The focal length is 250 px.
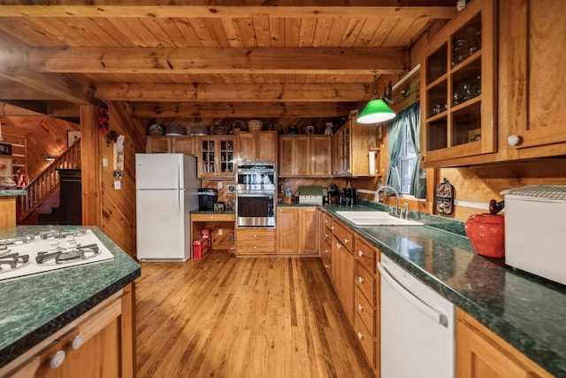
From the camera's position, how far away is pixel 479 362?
719 millimetres

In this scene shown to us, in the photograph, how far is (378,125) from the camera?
322 centimetres

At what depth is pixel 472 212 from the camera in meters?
1.62

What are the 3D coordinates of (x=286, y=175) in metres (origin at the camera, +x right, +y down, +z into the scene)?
(0.06, -0.24, 4.43)

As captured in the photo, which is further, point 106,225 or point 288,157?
point 288,157

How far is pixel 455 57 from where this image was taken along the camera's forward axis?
140 cm

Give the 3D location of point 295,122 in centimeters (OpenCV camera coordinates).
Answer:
(25, -127, 471)

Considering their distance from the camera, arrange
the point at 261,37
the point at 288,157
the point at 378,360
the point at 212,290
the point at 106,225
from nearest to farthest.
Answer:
1. the point at 378,360
2. the point at 261,37
3. the point at 212,290
4. the point at 106,225
5. the point at 288,157

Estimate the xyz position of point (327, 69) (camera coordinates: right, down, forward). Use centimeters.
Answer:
(45, -121, 248)

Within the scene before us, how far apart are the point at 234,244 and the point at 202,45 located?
2.92m

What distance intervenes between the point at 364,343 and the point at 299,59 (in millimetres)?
2493

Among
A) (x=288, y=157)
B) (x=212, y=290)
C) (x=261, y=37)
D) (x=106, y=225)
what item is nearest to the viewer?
(x=261, y=37)

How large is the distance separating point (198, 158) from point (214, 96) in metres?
1.41

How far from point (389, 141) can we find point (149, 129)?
4035 millimetres

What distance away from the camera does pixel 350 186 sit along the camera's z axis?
4367 millimetres

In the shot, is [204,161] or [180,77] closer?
[180,77]

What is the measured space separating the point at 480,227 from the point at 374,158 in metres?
2.21

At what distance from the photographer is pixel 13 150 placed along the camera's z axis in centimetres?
659

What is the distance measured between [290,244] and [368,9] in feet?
10.6

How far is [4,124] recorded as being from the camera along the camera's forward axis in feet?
20.5

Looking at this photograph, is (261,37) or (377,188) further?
(377,188)

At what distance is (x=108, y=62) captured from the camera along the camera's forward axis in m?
2.44

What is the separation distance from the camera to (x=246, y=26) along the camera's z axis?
2.11 metres
